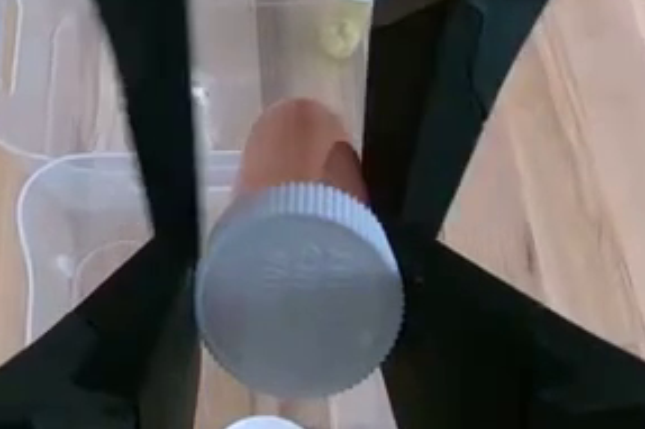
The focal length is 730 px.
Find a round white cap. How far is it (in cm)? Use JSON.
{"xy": [295, 277], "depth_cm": 9.0}
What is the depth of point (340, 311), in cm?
9.1
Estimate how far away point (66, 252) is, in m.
0.350
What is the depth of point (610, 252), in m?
0.356
